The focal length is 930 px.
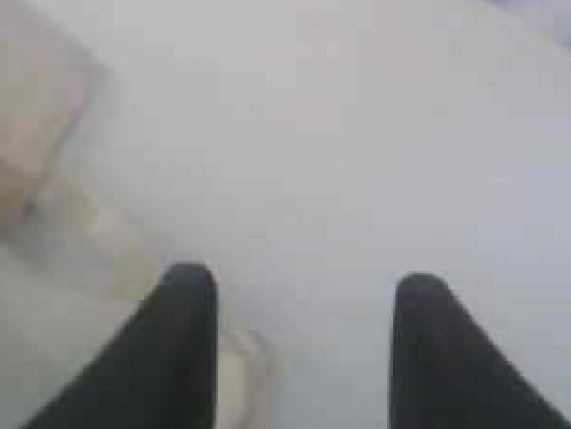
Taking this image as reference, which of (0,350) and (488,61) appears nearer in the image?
(0,350)

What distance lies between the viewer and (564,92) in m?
0.587

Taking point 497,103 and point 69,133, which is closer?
point 69,133

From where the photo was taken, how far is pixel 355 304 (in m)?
0.468

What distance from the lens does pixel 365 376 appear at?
46.0 centimetres

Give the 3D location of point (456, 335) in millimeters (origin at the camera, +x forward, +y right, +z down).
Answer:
(101, 18, 13)

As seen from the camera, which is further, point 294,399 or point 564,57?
point 564,57

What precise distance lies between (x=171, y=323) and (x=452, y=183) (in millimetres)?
432

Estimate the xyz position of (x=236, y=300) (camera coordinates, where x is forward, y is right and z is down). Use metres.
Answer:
(0.436, -0.022, 0.039)

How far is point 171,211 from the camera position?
429 mm

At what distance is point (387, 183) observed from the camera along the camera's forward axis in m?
0.496

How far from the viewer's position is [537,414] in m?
0.087

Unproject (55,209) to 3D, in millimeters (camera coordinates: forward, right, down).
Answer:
(403, -97, -2)

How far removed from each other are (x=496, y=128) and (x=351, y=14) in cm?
11.2

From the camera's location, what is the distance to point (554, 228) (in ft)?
1.807

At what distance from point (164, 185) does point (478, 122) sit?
20.6 cm

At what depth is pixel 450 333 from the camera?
10.2cm

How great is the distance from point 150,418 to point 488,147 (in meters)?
0.478

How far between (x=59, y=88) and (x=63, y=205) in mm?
53

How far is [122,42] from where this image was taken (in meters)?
0.436

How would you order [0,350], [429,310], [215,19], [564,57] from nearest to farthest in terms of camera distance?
[429,310] < [0,350] < [215,19] < [564,57]

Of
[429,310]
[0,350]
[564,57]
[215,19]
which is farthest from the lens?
[564,57]

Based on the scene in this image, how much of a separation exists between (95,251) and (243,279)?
7.1 cm
